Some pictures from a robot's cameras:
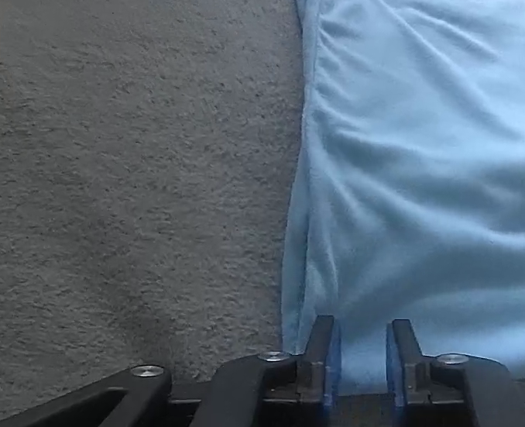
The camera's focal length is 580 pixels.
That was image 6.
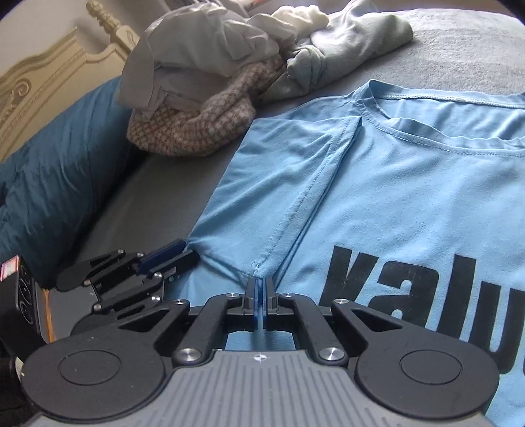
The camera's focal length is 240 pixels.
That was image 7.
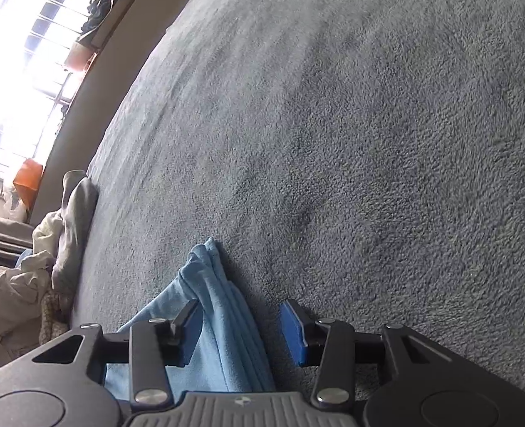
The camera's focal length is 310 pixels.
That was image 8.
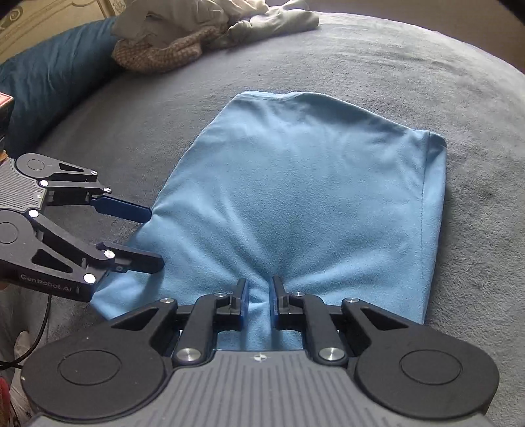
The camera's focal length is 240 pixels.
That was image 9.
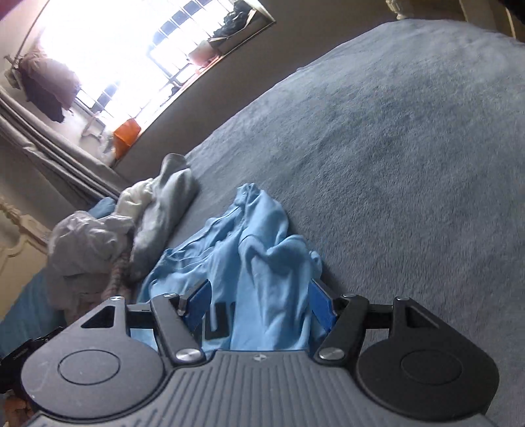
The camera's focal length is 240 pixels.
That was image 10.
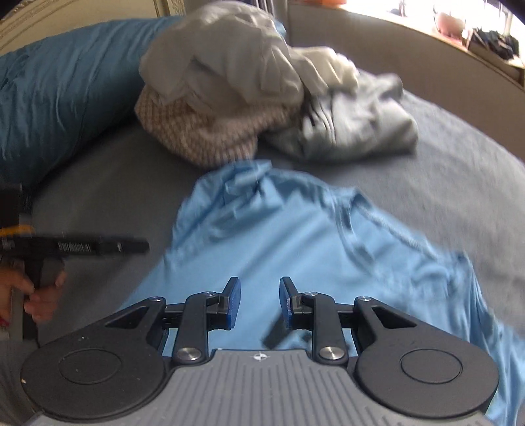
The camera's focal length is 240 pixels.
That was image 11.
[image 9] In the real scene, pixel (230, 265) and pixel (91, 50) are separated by 82 centimetres, point to point.
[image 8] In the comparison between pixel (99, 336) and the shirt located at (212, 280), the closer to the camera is pixel (99, 336).
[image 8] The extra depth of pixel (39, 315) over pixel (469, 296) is 46 centimetres.
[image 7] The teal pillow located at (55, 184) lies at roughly 45 centimetres from the camera.
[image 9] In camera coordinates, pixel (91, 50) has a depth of 48 centimetres.
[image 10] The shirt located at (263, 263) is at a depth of 27 centimetres.
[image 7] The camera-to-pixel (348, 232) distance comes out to 16 centimetres.
